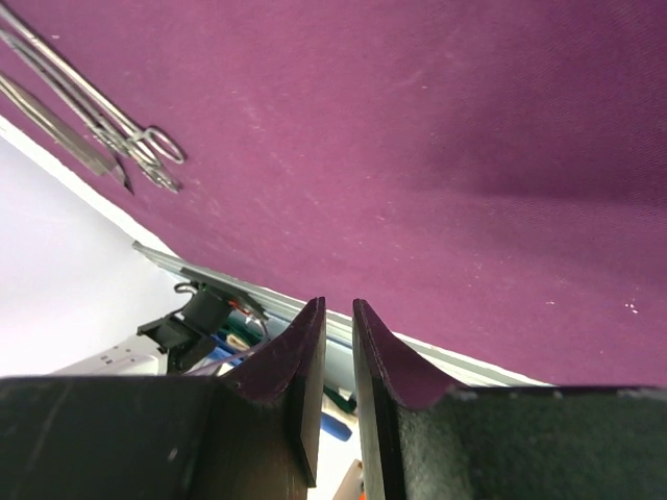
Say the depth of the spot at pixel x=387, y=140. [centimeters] It's about 14.3 cm away.
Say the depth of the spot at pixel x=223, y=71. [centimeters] It's about 16.0 cm away.
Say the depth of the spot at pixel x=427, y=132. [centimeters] It's about 12.9 cm away.
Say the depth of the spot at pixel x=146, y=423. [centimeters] It's about 3.4 cm away.
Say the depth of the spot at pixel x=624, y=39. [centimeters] It's about 7.9 cm away.
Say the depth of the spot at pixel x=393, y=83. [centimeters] It's about 12.0 cm away.
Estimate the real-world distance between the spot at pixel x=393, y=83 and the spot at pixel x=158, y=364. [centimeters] Estimated: 54.7 cm.
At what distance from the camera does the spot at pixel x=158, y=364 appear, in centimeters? Looks like 55.6 cm.
